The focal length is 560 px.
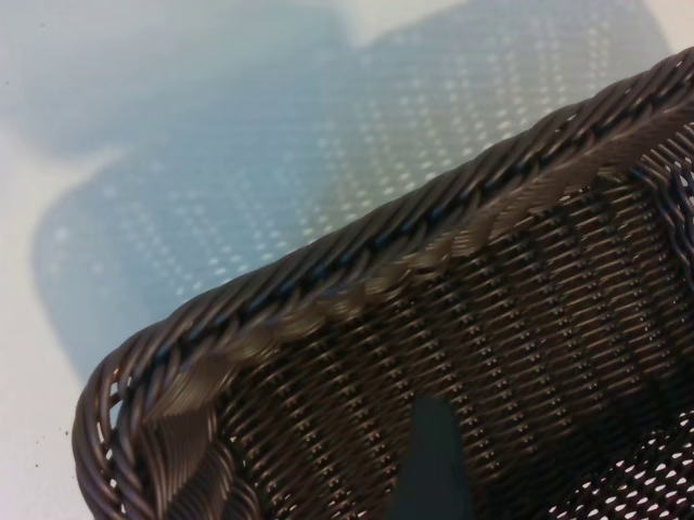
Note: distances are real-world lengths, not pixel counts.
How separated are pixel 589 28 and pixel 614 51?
2.3 centimetres

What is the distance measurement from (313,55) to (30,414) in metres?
0.236

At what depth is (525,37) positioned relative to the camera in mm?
355

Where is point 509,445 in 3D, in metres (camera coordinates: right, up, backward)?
(0.088, -0.113, -0.318)

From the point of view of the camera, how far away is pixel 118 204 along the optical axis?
285 millimetres

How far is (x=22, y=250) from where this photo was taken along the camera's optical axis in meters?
0.273

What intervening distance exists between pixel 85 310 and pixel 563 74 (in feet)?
1.028

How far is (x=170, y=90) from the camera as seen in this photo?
29.5cm

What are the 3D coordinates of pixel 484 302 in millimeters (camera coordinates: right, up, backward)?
(73, -32, -314)

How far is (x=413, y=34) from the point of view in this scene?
0.336 metres

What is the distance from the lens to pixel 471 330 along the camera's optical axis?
12.32 inches

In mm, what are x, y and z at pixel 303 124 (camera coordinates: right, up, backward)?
(-29, 68, -315)

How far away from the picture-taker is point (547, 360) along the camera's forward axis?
32.2 centimetres

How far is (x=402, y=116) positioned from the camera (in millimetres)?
332

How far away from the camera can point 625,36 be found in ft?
1.220

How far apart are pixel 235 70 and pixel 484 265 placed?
0.569ft

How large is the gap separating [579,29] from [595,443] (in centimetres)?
25.8

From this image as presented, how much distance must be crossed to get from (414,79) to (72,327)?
231mm
